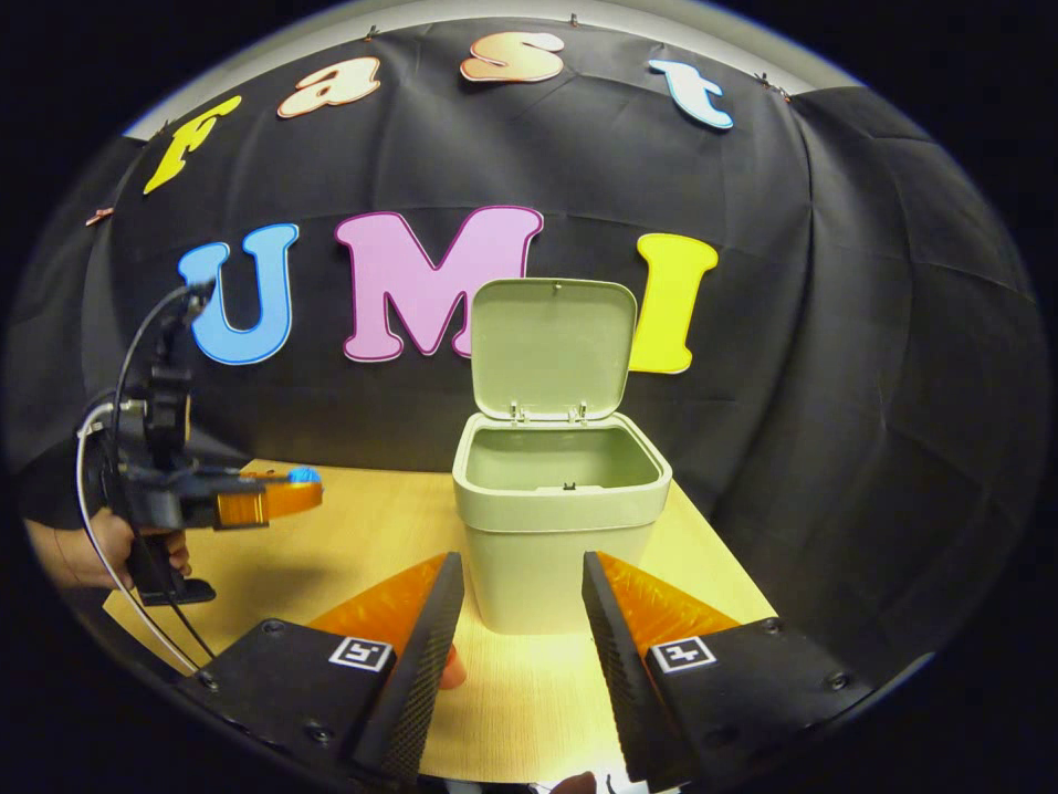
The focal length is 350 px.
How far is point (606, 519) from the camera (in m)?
0.274
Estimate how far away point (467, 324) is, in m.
0.582
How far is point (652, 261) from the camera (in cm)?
53.2
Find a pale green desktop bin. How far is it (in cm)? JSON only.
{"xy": [559, 466], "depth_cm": 50.9}
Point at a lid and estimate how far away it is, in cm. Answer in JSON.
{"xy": [550, 325], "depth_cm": 40.0}
